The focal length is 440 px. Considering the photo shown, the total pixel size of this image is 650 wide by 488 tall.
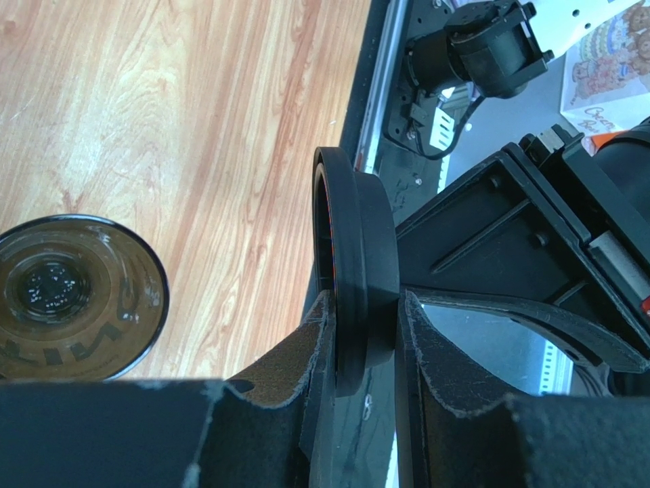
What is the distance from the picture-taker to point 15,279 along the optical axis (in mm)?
294

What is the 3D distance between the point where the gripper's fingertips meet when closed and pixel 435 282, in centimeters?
4.2

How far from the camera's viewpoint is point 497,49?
1.286 feet

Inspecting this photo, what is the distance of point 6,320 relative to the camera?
285 millimetres

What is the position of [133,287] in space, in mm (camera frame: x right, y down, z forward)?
(-117, 27, 283)

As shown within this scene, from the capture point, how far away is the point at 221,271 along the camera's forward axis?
1.230 feet

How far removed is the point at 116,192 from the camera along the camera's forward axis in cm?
32.8

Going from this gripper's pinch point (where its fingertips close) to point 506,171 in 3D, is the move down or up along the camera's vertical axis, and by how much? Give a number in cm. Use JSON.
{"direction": "up", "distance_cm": 4.9}

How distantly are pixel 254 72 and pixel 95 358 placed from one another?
26.0 cm

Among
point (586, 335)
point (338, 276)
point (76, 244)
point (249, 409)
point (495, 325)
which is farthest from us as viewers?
point (495, 325)

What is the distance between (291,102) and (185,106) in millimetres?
100

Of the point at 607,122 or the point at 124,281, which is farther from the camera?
the point at 607,122

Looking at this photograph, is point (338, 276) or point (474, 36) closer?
point (338, 276)

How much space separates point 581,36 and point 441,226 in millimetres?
324

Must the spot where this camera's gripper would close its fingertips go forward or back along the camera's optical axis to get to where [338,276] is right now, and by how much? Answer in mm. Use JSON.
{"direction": "back", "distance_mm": 25}

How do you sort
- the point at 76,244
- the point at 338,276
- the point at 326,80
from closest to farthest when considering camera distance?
the point at 338,276, the point at 76,244, the point at 326,80

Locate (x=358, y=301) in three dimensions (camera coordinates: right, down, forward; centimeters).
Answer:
(1.0, 1.6, 12.3)

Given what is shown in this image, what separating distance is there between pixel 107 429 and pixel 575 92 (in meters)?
0.87

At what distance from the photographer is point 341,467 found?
0.45 m

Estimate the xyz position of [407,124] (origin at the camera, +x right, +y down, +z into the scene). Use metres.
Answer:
(0.096, -0.137, 0.498)

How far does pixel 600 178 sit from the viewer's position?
15.5 cm

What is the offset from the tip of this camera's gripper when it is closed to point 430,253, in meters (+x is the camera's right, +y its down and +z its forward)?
(0.029, -0.017, 0.031)

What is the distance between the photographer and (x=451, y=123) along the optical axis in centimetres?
54.8

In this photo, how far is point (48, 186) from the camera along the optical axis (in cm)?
30.4

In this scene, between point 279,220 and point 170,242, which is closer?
point 170,242

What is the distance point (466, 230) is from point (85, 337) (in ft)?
0.82

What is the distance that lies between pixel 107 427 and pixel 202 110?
0.36 metres
